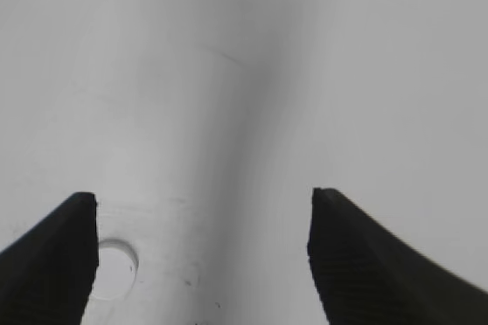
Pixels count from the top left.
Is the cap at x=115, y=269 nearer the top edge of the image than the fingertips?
no
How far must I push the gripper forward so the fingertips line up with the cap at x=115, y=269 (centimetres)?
14.8 cm
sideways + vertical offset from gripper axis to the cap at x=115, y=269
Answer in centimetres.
6.4 cm to the left, 14.9 cm down
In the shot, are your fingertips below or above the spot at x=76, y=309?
above
